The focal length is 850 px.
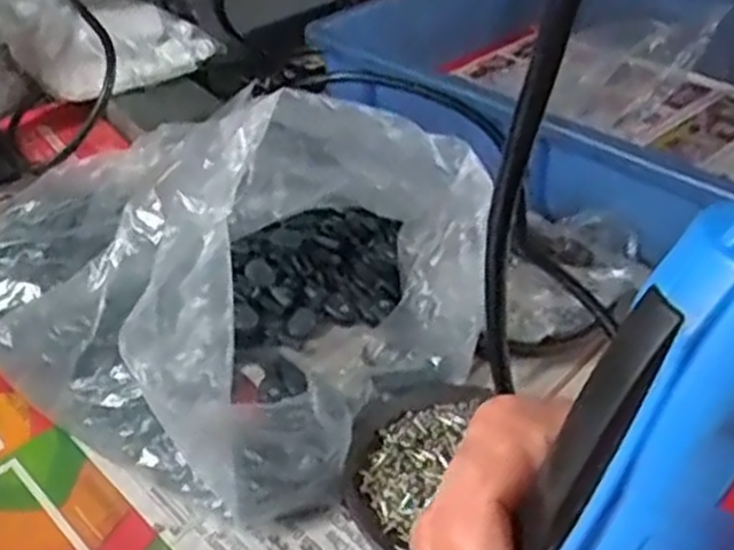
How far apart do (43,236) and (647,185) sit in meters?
0.350

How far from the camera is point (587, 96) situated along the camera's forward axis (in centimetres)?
71.2

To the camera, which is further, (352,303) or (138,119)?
(138,119)

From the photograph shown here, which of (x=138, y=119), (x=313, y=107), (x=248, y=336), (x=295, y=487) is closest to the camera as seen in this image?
(x=295, y=487)

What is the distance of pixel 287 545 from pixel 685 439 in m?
0.265

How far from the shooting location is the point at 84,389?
0.392 meters

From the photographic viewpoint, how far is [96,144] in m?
0.668

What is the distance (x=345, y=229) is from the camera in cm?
53.0

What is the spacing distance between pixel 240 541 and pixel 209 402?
63 mm

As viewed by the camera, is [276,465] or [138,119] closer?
[276,465]

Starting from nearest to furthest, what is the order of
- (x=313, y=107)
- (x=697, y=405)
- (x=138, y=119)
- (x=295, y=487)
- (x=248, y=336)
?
(x=697, y=405) < (x=295, y=487) < (x=313, y=107) < (x=248, y=336) < (x=138, y=119)

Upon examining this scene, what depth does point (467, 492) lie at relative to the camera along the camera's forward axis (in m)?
0.169

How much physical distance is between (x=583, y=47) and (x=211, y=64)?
33.8 centimetres

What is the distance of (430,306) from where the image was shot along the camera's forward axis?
0.457 metres

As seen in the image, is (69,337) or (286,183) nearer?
(69,337)

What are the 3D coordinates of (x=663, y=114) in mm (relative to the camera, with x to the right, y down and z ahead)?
(230, -127, 707)

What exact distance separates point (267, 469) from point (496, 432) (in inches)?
8.83

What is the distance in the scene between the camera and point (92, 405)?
394mm

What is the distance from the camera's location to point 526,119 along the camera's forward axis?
0.222 m

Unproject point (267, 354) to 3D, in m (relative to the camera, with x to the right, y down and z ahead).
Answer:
(-0.055, 0.044, 0.472)

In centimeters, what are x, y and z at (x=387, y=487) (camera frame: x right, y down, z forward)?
(0.8, 9.4, 38.0)

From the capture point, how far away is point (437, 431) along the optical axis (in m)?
0.407

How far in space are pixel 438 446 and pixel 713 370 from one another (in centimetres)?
27.2
